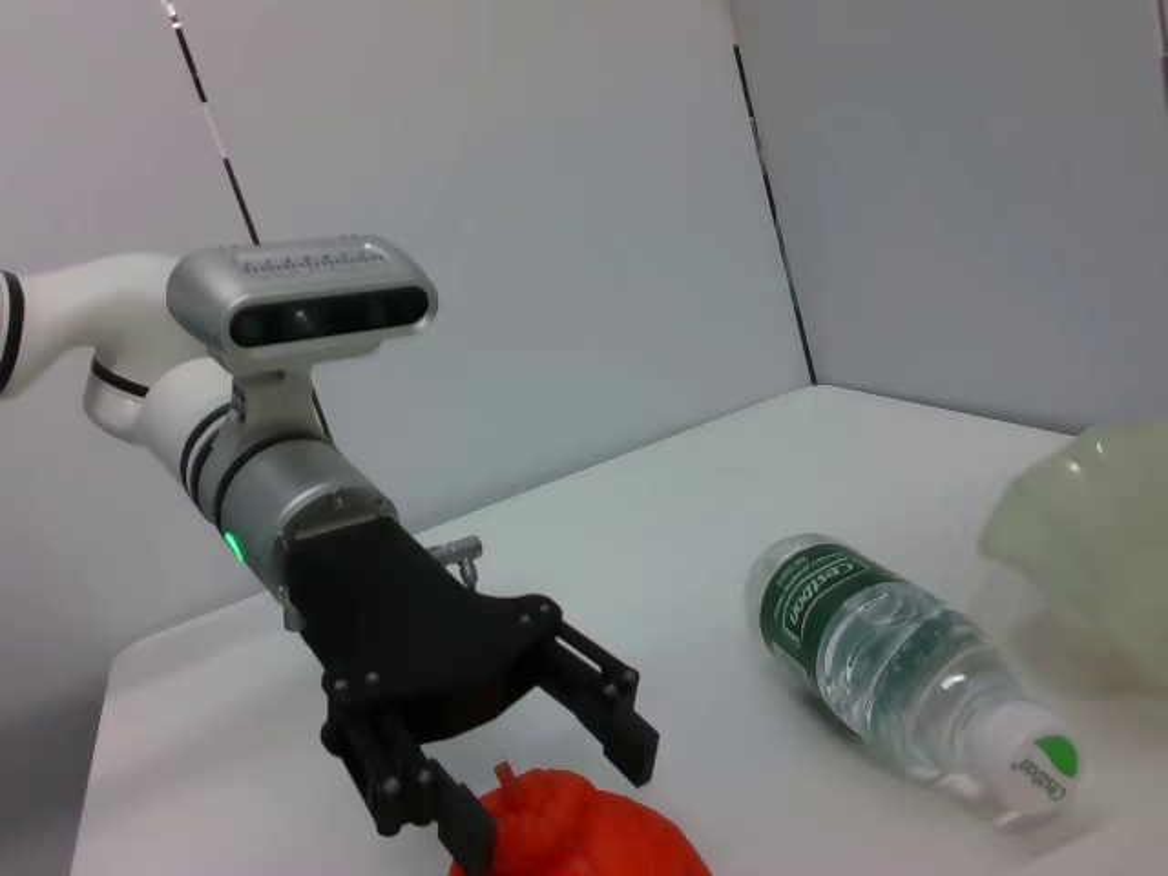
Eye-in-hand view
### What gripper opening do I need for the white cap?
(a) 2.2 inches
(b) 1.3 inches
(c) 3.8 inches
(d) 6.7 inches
b

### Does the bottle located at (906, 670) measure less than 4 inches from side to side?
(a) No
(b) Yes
b

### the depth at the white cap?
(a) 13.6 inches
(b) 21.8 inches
a

